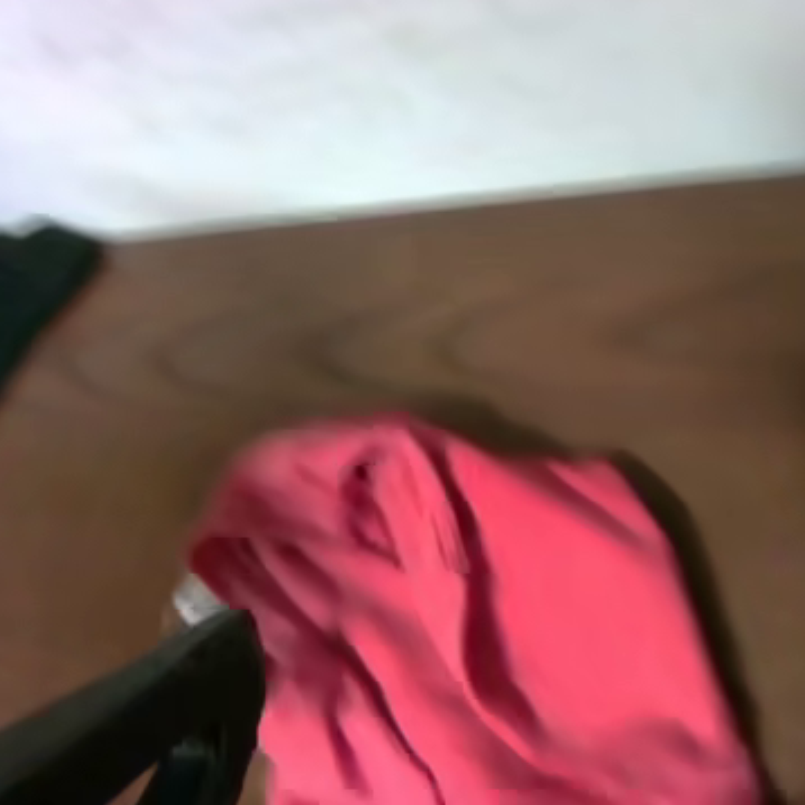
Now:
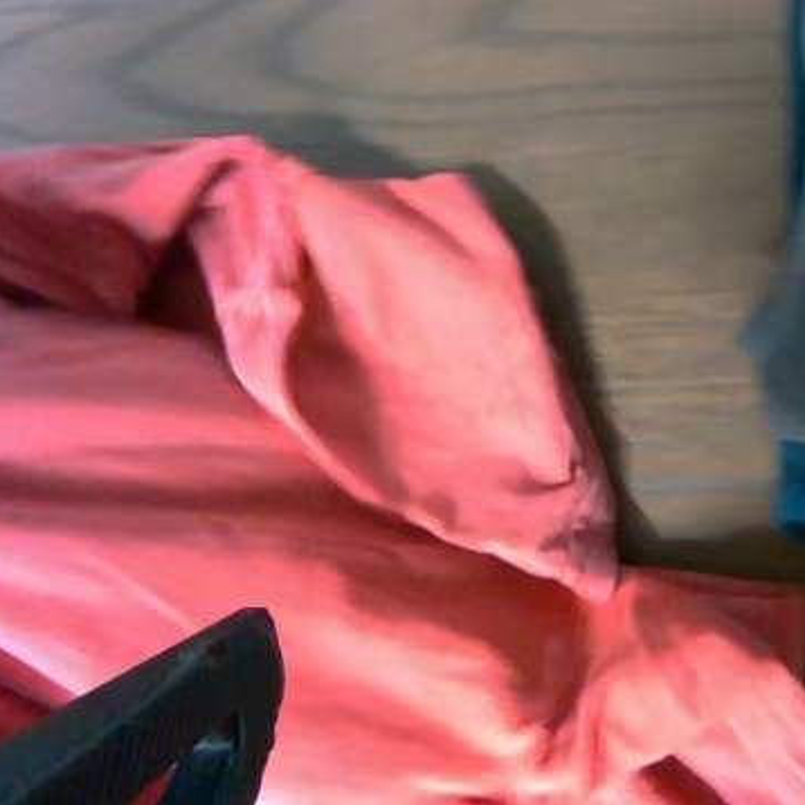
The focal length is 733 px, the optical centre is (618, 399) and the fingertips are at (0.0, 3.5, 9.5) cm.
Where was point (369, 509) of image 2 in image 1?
[530, 765]
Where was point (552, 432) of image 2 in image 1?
[702, 700]
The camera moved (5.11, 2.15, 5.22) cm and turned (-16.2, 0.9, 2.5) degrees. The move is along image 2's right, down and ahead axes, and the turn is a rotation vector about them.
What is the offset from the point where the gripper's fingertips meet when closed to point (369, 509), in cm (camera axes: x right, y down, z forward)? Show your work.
Match in image 1: (530, 765)
Lens distortion: small
With the camera's turn undone = (530, 765) rotated by (16.2, -0.9, -2.5) degrees = (537, 536)
Parallax in x = 537 − 369 = 168 px
Pixels from centre = 537 − 618 = -81 px
Depth = (focal length × move right − pixels from centre × move ahead) ÷ parallax = (733 × 5.11 − (-81) × 5.22) ÷ 168 = (3745.63 − (-422.82)) ÷ 168 = 4168.45 ÷ 168 = 24.8 cm
Right of the camera = (x − centre x) × depth ÷ focal length = (369 − 618) × 24.8 ÷ 733 = -8.4 cm
Down from the camera = (y − centre y) × depth ÷ focal length = (509 − 399) × 24.8 ÷ 733 = 3.7 cm
Offset = (right, down, depth) − fingertips = (-8.4, 3.7, 24.8) − (0.0, 3.5, 9.5) = (-8.4, 0.2, 15.3) cm
Between the fingers? no
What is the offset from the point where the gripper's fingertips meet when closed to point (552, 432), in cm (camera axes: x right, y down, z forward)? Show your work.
Match in image 1: (702, 700)
Lens distortion: small
With the camera's turn undone = (702, 700) rotated by (16.2, -0.9, -2.5) degrees = (693, 474)
Parallax in x = 693 − 552 = 141 px
Pixels from centre = 693 − 618 = 75 px
Depth = (focal length × move right − pixels from centre × move ahead) ÷ parallax = (733 × 5.11 − 75 × 5.22) ÷ 141 = (3745.63 − 391.5) ÷ 141 = 3354.13 ÷ 141 = 23.8 cm
Right of the camera = (x − centre x) × depth ÷ focal length = (552 − 618) × 23.8 ÷ 733 = -2.1 cm
Down from the camera = (y − centre y) × depth ÷ focal length = (432 − 399) × 23.8 ÷ 733 = 1.1 cm
Offset = (right, down, depth) − fingertips = (-2.1, 1.1, 23.8) − (0.0, 3.5, 9.5) = (-2.1, -2.4, 14.3) cm
Between the fingers? no
